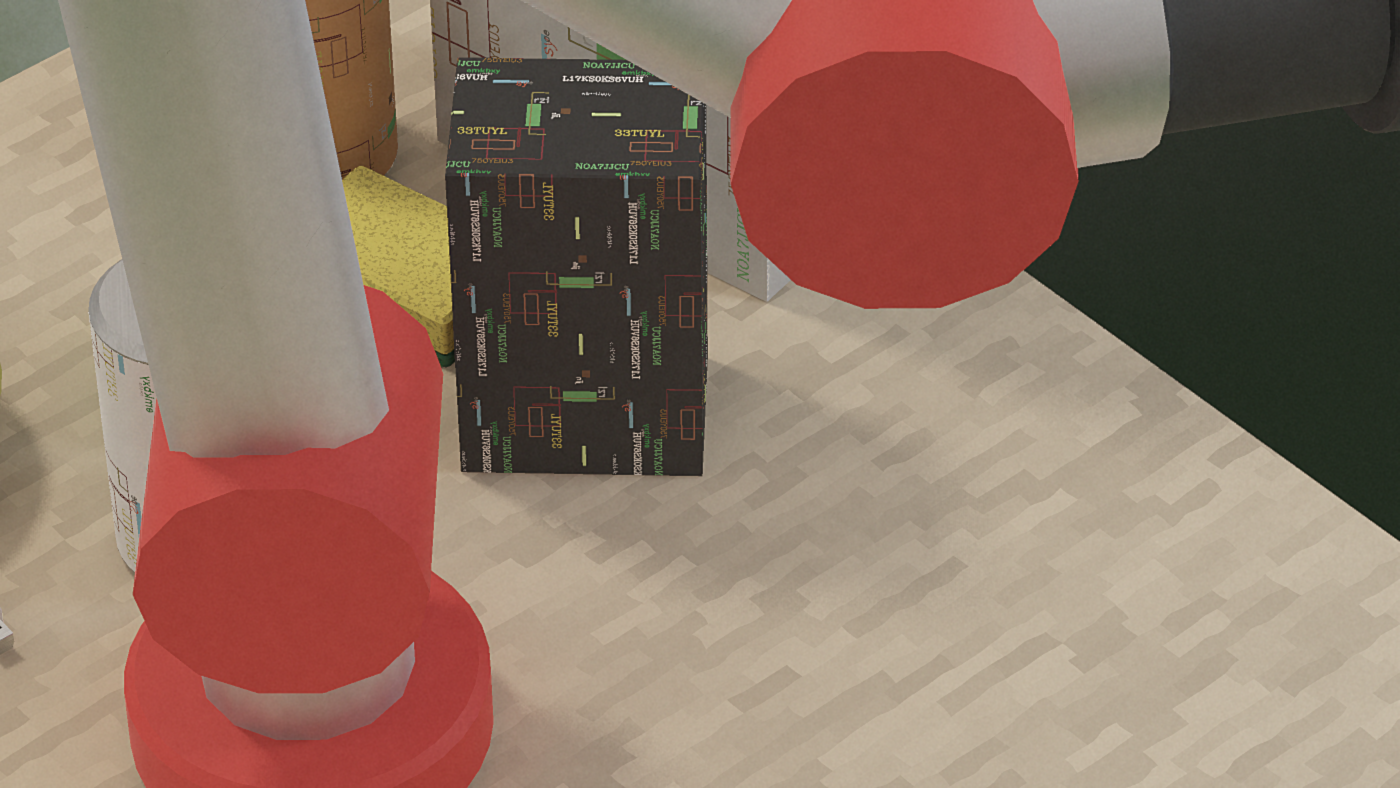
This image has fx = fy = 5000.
the surface at <1196, 635> camera range - 1.82 metres
spatial distance the surface at <631, 405> to the box @ <577, 268> - 0.07 metres
viewer distance to the box @ <577, 268> - 1.81 metres
the surface at <76, 105> z distance from camera - 2.04 metres
